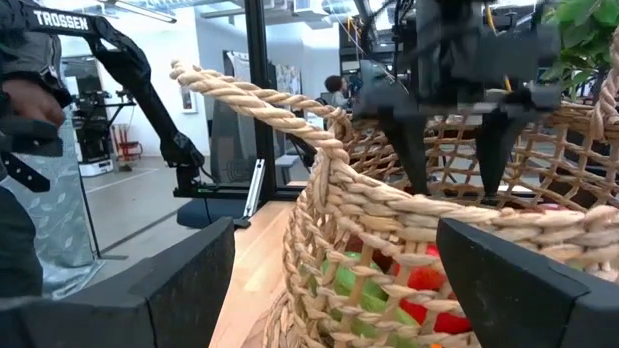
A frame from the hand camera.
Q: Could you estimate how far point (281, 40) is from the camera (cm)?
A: The camera is 488.3 cm from point (281, 40).
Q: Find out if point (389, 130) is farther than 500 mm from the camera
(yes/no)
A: No.
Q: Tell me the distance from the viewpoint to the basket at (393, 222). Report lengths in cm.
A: I'd say 15.3 cm.
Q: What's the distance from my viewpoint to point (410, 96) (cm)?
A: Roughly 27.5 cm.
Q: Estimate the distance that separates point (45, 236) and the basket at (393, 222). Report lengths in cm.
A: It's about 251.7 cm.
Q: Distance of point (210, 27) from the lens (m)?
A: 4.960 m from the camera.
